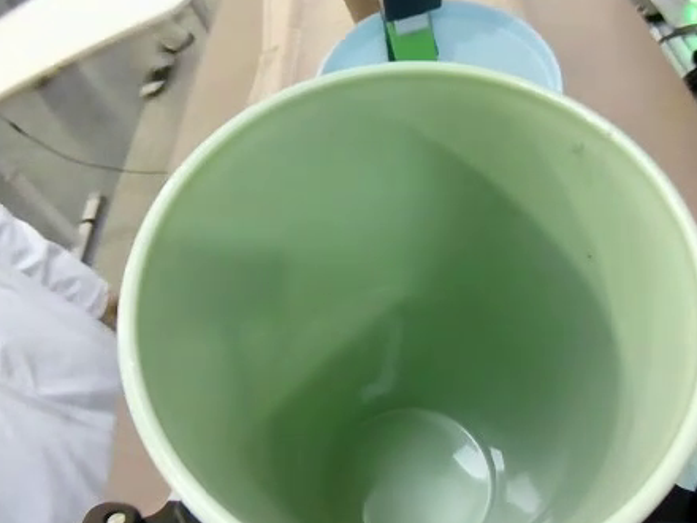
Query: I want to know how far the surface at (645, 51) is from the surface at (15, 357).
Result: 75.7 centimetres.
Query: Which one's further back, the surface at (15, 357) or the surface at (111, 149)?
Result: The surface at (111, 149).
Query: What depth would a depth sensor at the camera report for the surface at (41, 471)?
Result: 52.3 centimetres.
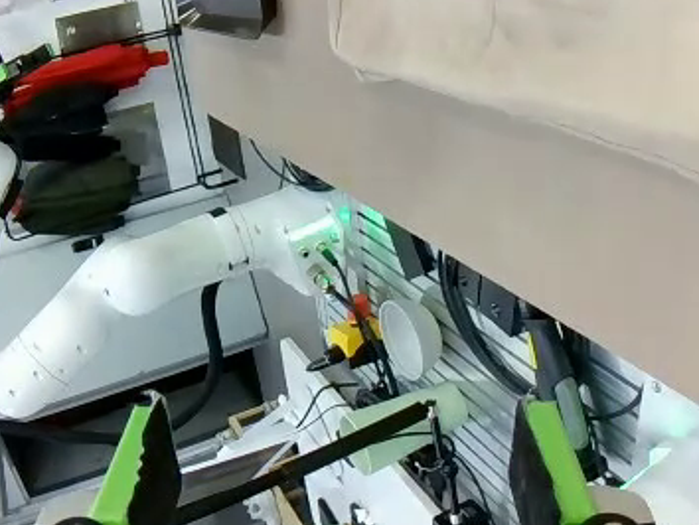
Query: I want to know how far the surface at (70, 68) is from the surface at (605, 324).
Result: 414.2 centimetres.
Query: Which one's further back, the surface at (143, 91) or the surface at (605, 324)?
Result: The surface at (143, 91).
Query: What depth would a depth sensor at the camera report for the surface at (70, 68)?
Result: 394.9 centimetres.
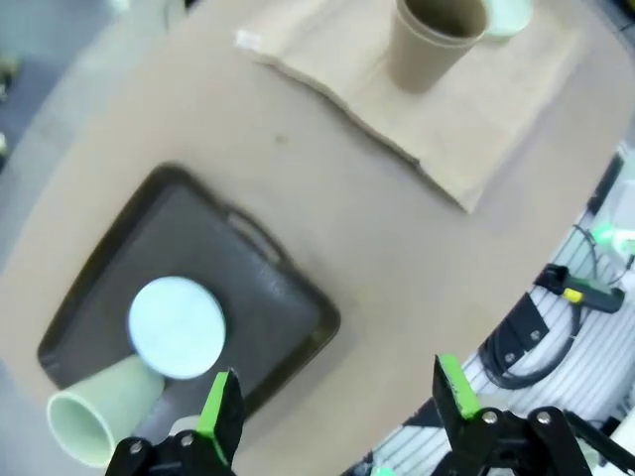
Query: I want to know how far the surface at (158, 420) is from the surface at (417, 249).
Result: 41.9 centimetres.
Query: What depth would a depth sensor at the camera report for the surface at (445, 446)?
Result: 57.9 centimetres.
